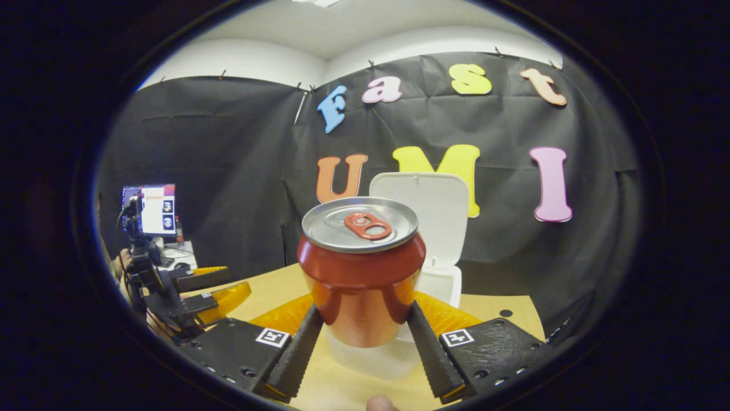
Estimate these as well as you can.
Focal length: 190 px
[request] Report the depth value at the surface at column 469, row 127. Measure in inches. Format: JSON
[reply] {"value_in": 21.6}
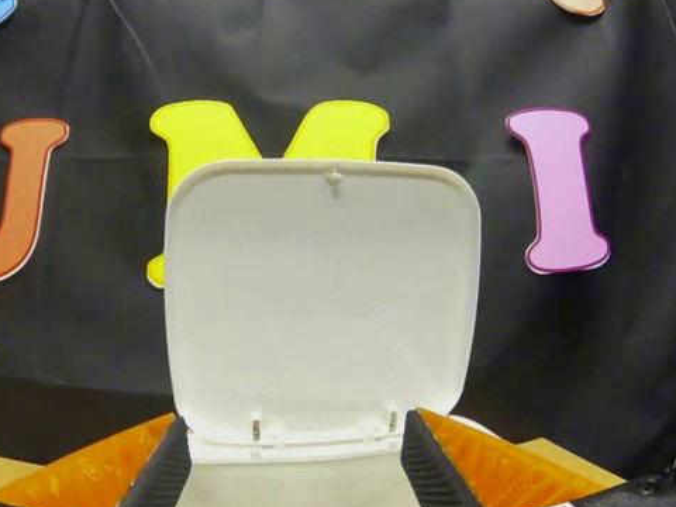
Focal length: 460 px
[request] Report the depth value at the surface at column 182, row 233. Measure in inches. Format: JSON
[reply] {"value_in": 8.9}
